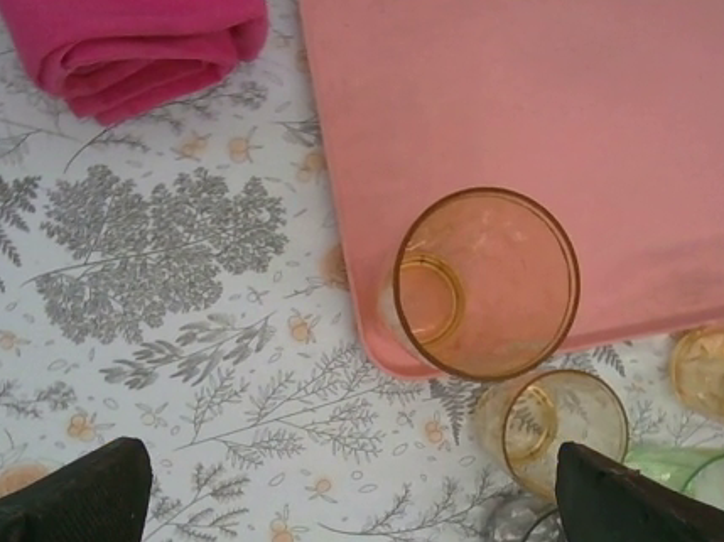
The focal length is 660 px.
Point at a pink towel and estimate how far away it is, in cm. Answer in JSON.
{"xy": [117, 39], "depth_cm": 32.8}
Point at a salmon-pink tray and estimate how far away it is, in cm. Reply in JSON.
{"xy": [679, 108], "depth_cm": 44.1}
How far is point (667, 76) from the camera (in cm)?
43.9
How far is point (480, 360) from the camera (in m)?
0.311
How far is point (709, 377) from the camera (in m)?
0.402
